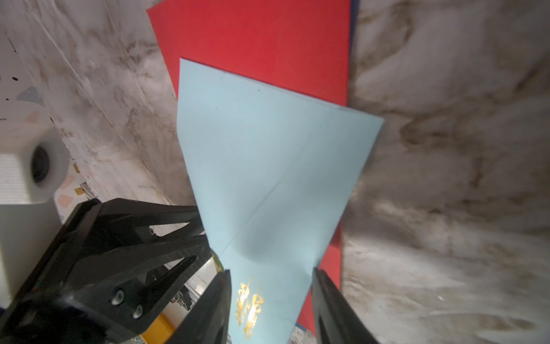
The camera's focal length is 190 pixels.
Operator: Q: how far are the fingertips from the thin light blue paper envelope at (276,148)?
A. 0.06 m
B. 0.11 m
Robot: A
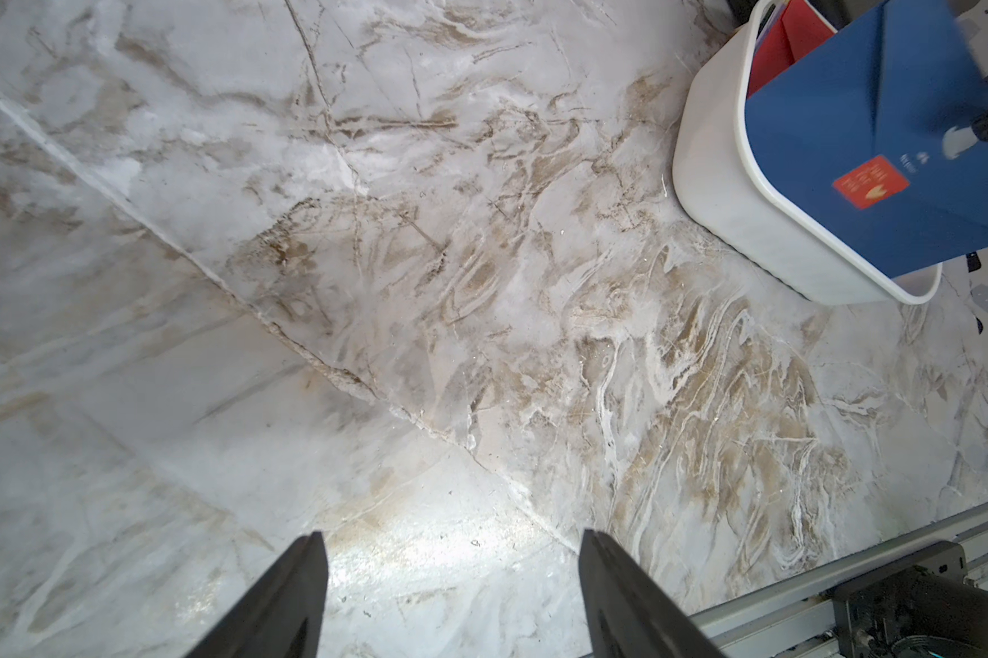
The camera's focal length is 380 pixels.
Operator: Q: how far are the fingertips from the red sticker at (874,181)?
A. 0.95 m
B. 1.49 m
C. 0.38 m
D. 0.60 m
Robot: C
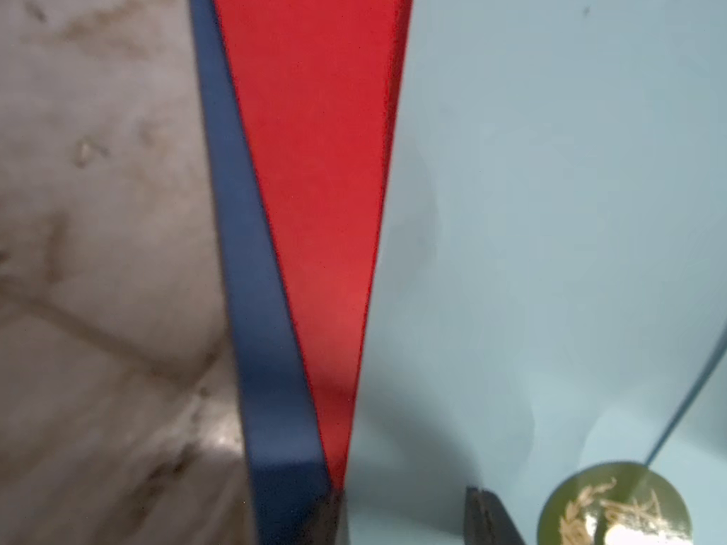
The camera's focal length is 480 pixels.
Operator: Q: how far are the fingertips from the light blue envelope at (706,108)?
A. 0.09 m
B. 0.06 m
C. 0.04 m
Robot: A
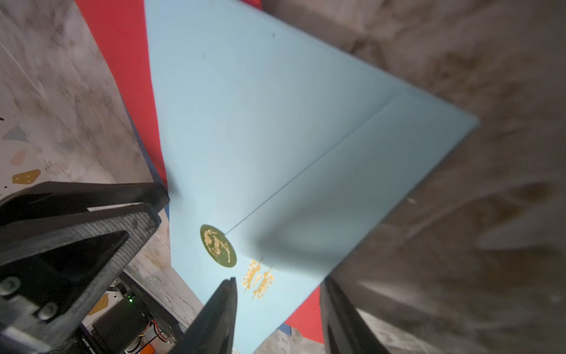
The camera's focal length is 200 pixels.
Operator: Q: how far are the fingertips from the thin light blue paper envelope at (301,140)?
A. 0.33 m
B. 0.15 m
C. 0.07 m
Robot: C
